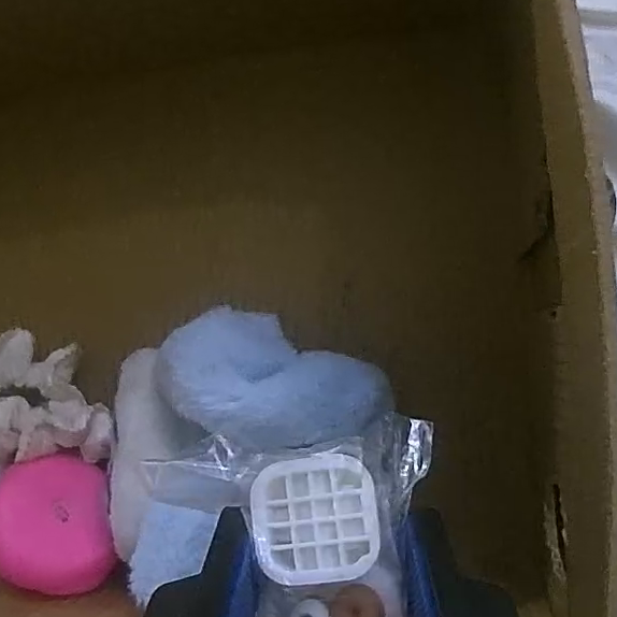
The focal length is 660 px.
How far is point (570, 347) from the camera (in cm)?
12.2
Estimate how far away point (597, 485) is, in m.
0.106
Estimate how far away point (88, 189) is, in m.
0.221
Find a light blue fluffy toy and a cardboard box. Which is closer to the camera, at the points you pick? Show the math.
Light blue fluffy toy: at (232, 372), depth ≈ 15.7 cm
Cardboard box: at (280, 67), depth ≈ 20.8 cm
Comparison: 15.7 < 20.8
Closer: light blue fluffy toy
